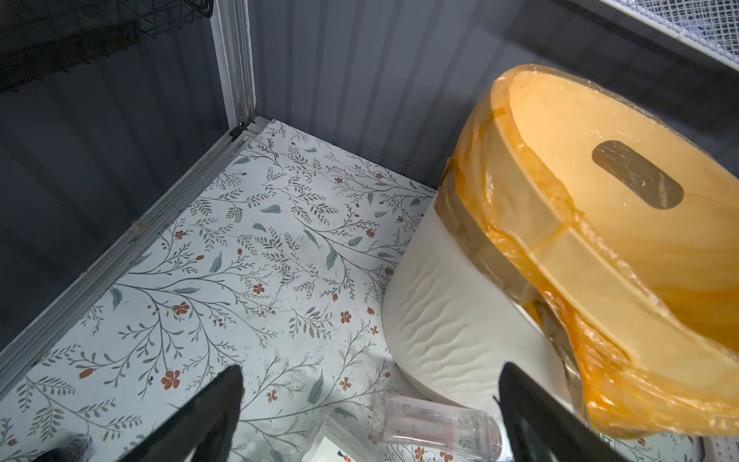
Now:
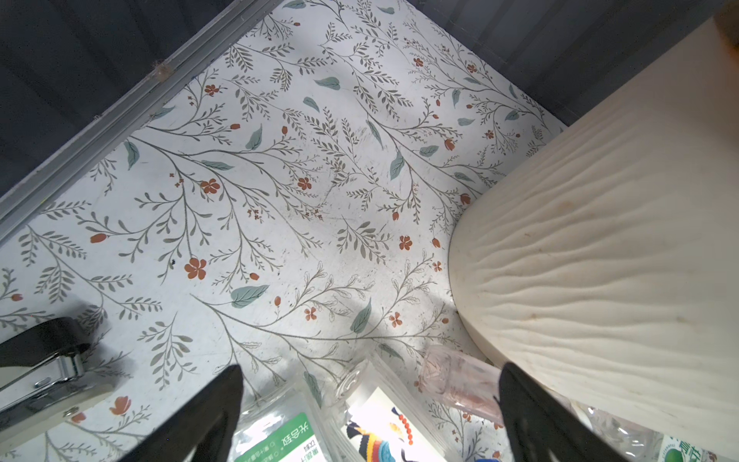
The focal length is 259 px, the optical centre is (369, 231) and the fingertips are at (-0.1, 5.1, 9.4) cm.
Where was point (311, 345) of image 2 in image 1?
[274, 424]
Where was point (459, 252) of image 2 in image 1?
[389, 315]
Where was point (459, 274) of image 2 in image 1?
[392, 332]
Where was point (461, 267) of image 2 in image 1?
[392, 327]
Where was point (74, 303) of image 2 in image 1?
[63, 436]
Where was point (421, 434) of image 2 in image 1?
out of view
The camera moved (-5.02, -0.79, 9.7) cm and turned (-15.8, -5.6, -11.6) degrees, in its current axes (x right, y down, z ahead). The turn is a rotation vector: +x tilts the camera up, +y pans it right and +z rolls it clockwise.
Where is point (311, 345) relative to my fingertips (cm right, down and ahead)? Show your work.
Same point in image 1: (274, 424)
Lens distortion: small, but non-square pixels can throw off triangulation
Estimated depth ~ 24.3 cm
Right of the camera ~ -5.5 cm
Down from the camera ~ 10.0 cm
From the fingertips = (right, down, depth) - fingertips = (-5.5, 10.0, 24.3) - (-0.1, 5.1, 9.4) = (-5.4, 4.9, 14.9) cm
Is that point where the fingertips would close? no
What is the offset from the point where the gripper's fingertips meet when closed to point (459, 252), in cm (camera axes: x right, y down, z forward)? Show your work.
Same point in image 1: (389, 315)
Lens distortion: small
Corrected for the turn = (389, 315) rotated by (15.8, 5.6, 11.6) degrees = (403, 246)
Shift in x = 403 - 459 = -56 px
Pixels from centre = 403 - 369 = 34 px
Depth = (focal length * move right - pixels from centre * move ahead) / shift = (259 * (-5.02) - 34 * 9.7) / (-56) = (-1300.18 - 329.8) / (-56) = -1629.98 / (-56) = 29.1 cm
Right of the camera ~ 10.1 cm
Down from the camera ~ 2.2 cm
From the fingertips = (right, down, depth) - fingertips = (10.1, 2.2, 29.1) - (-0.1, 5.1, 9.4) = (10.2, -2.9, 19.7) cm
Is that point where the fingertips would close? no
